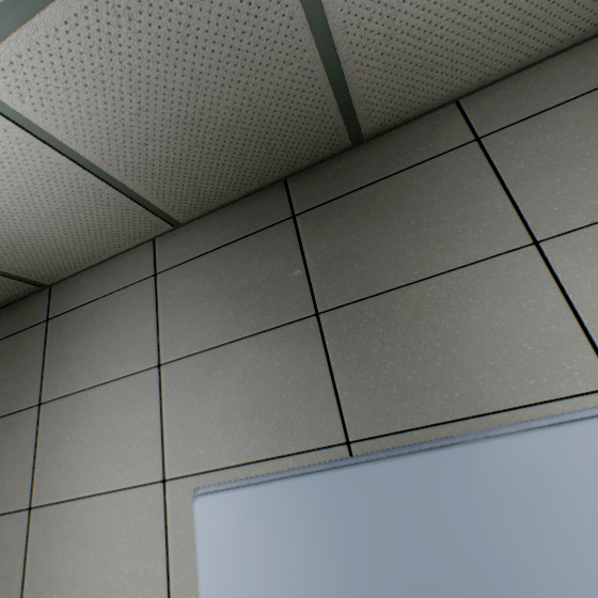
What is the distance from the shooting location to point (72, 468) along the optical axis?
1667 mm

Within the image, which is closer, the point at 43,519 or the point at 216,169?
the point at 216,169

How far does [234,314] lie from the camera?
155cm

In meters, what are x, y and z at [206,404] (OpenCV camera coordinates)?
(-0.40, 0.45, 1.48)

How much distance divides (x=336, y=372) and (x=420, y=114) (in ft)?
3.72

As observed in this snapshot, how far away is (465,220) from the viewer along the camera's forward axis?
1.28 metres

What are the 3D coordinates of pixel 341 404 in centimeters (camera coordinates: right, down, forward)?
(16, 38, 127)

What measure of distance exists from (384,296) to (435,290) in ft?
0.59

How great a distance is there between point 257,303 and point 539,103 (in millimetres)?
1373

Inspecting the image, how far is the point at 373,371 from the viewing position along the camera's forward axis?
1.26 meters

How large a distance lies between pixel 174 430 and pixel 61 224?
1103 millimetres

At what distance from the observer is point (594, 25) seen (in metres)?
1.21

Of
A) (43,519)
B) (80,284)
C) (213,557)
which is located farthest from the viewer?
(80,284)

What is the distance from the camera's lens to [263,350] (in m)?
1.45

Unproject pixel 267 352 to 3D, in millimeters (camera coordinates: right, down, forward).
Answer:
(-131, 222, 1440)

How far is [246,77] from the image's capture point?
3.70ft

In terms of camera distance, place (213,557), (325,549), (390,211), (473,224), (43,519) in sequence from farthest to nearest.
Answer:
(43,519)
(390,211)
(473,224)
(213,557)
(325,549)

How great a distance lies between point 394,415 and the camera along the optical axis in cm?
119

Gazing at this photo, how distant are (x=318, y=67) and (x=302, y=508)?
1427 mm

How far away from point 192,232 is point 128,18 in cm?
98

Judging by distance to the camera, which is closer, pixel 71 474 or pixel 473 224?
pixel 473 224

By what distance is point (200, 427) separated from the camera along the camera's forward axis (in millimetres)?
1466

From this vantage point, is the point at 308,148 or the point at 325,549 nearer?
the point at 325,549
